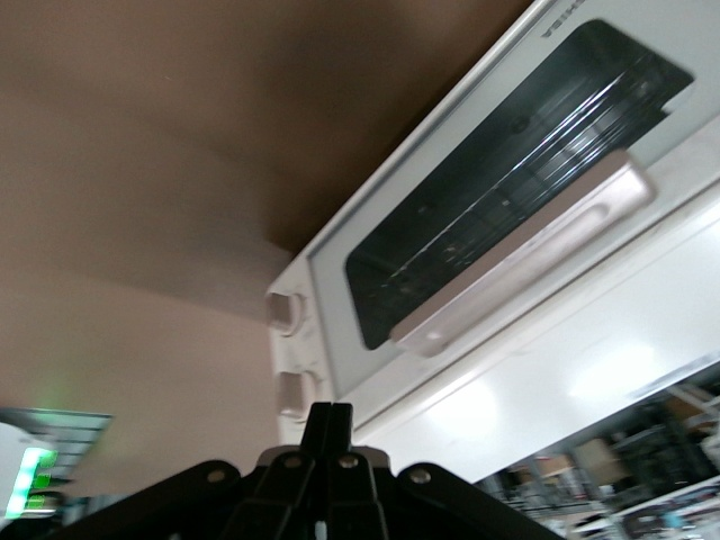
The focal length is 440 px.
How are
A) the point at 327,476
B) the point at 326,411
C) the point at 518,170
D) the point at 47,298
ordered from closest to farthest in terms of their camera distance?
the point at 327,476 < the point at 326,411 < the point at 518,170 < the point at 47,298

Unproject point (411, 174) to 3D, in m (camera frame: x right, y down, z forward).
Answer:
(0.033, -0.069, 0.310)

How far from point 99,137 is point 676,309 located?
1.193ft

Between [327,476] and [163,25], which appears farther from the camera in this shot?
[163,25]

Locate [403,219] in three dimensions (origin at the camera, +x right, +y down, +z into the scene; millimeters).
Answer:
(27, -36, 307)

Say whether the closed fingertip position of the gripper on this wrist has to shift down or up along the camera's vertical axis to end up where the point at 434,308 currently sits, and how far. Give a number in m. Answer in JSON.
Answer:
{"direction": "up", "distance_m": 0.035}

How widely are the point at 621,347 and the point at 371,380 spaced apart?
0.469 ft

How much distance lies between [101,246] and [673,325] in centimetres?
40.9

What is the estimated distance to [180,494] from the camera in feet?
0.307

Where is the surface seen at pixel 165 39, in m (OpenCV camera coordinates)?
(-0.119, -0.139, 0.258)

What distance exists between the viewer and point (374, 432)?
254mm

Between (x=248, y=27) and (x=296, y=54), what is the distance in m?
0.033

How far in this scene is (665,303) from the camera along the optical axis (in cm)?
21.0

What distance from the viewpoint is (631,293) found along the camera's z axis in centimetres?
19.6

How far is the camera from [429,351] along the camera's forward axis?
227mm

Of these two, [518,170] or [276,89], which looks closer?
[518,170]

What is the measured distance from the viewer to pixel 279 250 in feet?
1.345

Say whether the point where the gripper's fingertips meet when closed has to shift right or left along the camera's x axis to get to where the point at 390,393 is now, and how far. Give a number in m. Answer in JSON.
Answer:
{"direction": "right", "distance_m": 0.025}

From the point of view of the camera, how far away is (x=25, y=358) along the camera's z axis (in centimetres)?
43.5

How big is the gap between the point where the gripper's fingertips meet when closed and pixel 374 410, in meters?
0.104

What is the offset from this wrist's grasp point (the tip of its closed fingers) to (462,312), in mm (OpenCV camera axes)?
(57, -33, 54)

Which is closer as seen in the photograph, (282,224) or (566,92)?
(566,92)

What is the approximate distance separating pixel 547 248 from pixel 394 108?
189 mm

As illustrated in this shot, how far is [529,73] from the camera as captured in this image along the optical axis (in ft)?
0.853

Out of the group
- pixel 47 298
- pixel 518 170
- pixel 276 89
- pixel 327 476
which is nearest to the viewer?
pixel 327 476

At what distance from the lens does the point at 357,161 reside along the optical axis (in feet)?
1.167

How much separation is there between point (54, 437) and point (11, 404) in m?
0.098
